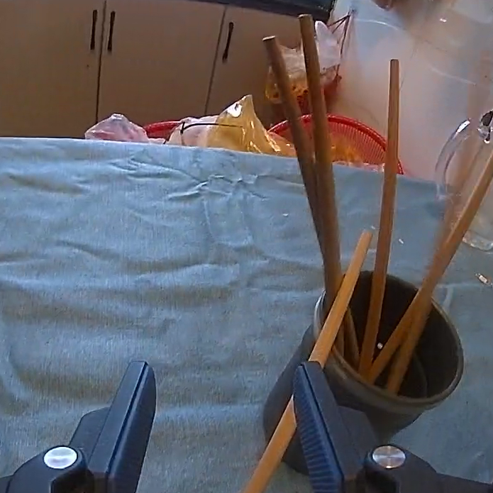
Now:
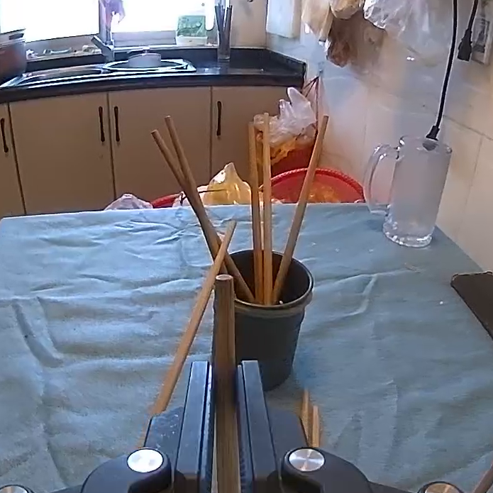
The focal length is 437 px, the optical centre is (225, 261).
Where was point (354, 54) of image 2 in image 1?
[403, 1]
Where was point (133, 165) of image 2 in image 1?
[122, 80]
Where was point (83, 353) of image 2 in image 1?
[62, 392]
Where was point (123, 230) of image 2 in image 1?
[120, 172]
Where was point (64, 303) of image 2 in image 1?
[32, 292]
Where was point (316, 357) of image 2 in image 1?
hidden
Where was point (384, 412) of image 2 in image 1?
out of view
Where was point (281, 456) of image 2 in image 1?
on the gripper
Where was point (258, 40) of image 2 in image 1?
out of view
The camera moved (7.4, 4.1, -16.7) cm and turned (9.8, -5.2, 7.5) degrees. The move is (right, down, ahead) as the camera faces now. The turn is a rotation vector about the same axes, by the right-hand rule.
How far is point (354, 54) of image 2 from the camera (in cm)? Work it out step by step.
In image 1: (403, 1)
Lens distortion: too large to triangulate
Depth ~ 107.2 cm
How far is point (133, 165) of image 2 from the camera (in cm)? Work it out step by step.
In image 1: (122, 80)
Lens distortion: too large to triangulate
Depth ~ 155.3 cm
